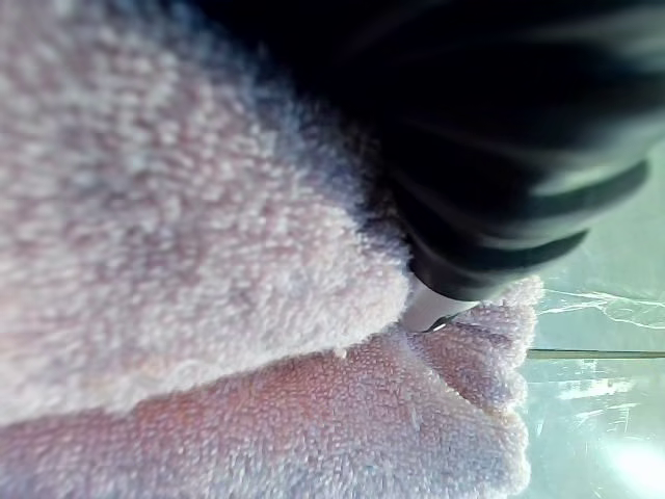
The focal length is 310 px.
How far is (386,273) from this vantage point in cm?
7.4

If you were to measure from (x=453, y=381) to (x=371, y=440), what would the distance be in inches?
1.58

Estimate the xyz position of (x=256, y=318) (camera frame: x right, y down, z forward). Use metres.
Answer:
(-0.018, 0.012, 0.067)

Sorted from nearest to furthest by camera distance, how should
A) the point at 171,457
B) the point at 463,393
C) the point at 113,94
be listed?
the point at 113,94, the point at 171,457, the point at 463,393

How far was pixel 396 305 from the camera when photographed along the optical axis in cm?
7.9

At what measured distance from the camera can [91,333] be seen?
0.192 ft

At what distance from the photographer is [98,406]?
0.063 meters

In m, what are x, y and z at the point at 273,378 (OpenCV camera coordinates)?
(-0.016, 0.029, 0.077)

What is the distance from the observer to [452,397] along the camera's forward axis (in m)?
0.088

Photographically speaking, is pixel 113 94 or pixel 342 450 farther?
pixel 342 450

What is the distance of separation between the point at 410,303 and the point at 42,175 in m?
0.079

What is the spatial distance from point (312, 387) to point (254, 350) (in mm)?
19

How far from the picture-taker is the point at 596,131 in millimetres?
45

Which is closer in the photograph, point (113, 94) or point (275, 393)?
point (113, 94)

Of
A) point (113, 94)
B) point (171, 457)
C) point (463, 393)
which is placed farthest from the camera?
point (463, 393)

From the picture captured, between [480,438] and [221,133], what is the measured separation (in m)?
0.096

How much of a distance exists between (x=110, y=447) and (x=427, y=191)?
8.5cm

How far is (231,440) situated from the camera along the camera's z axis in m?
0.073

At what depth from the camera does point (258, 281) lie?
6.5 cm

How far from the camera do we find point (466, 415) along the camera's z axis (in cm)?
8.6

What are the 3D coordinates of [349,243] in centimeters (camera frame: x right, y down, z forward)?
(0.2, -0.4, 6.9)

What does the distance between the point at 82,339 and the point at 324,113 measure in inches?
2.44

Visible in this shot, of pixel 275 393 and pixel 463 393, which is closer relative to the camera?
pixel 275 393
